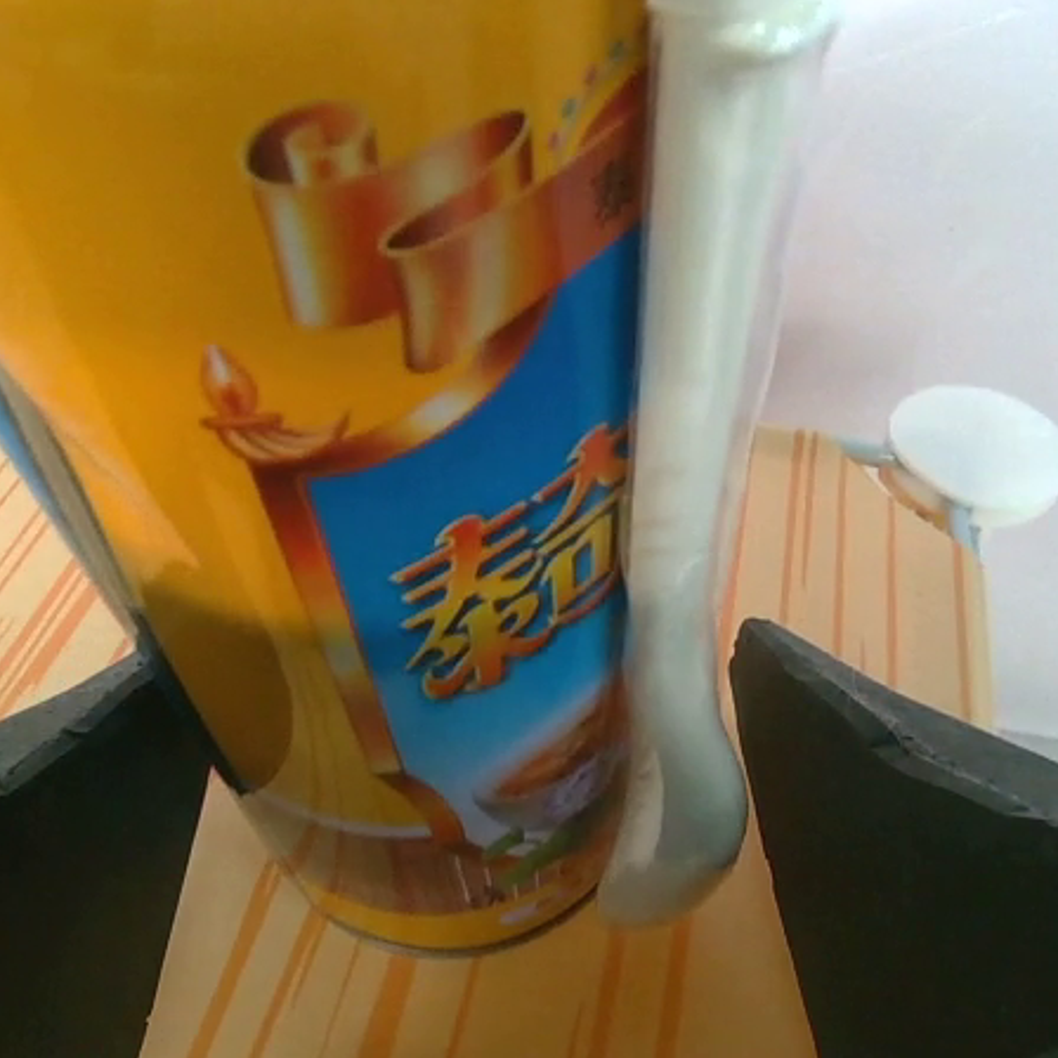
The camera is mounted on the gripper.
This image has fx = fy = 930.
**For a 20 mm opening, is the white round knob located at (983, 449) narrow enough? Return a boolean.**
False

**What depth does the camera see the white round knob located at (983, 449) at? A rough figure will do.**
~188 mm.

